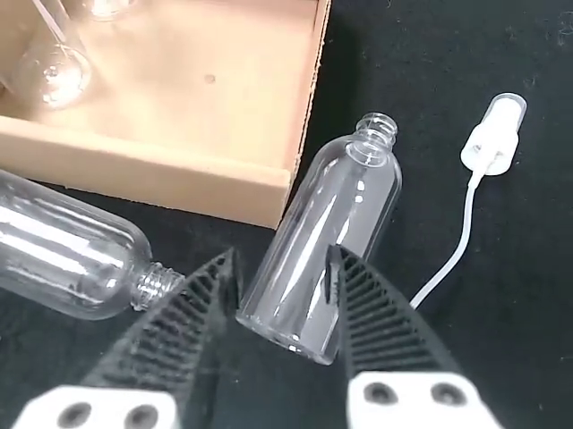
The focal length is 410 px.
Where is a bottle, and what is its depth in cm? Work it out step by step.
Pixel: (345, 198)
Edges: (281, 345), (382, 114)
Span in pixels = sqrt((382 - 281)**2 + (345 - 114)**2) = 252 px
Physical span ~ 11.0 cm
Distance = focal length * physical span / span in pixels = 410 * 11.0 / 252 = 17.9 cm
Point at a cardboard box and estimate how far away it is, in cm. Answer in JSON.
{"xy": [190, 118], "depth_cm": 21.0}
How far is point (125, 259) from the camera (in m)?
0.16
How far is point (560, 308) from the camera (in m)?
0.19
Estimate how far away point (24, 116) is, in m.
0.20
